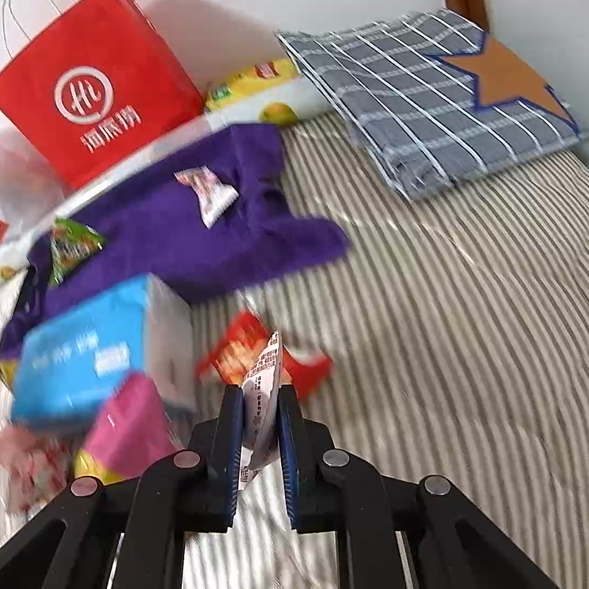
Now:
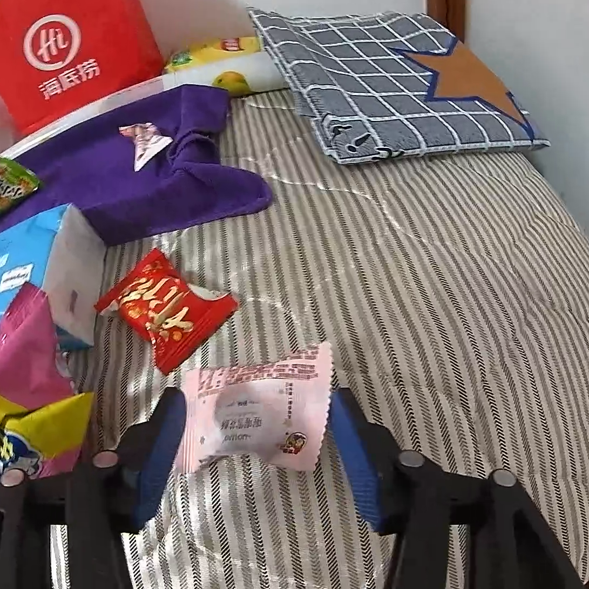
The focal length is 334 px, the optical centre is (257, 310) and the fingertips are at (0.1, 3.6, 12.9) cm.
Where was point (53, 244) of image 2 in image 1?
[144, 322]
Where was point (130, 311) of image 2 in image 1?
[232, 377]
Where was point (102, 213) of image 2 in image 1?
[182, 277]
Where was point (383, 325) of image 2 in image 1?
[468, 369]
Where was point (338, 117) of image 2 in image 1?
[397, 148]
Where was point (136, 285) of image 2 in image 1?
[232, 349]
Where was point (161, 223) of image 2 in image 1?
[242, 280]
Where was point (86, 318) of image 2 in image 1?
[185, 383]
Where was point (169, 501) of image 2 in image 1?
[286, 539]
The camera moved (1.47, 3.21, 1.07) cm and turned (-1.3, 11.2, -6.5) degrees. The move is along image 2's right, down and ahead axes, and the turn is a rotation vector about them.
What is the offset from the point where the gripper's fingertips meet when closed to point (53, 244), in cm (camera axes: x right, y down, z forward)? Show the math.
Same point in image 1: (144, 322)
Lens distortion: too large to triangulate
Depth by eye ~ 16.4 cm
Right of the camera ~ -11.9 cm
Down from the camera ~ -3.8 cm
Offset = (right, down, depth) - fingertips = (-11.9, -3.8, 16.4) - (0.1, 3.6, 12.9) = (-12.0, -7.4, 3.5) cm
Would closing now pinch that exact spot? no
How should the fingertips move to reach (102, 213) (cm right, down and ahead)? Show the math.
Same point in image 1: (182, 277)
Lens distortion: too large to triangulate
Depth by eye ~ 20.7 cm
Right of the camera ~ -10.8 cm
Down from the camera ~ -6.7 cm
Offset = (right, down, depth) - fingertips = (-10.8, -6.7, 20.7) - (0.1, 3.6, 12.9) = (-10.9, -10.3, 7.8) cm
Would closing now pinch that exact spot? no
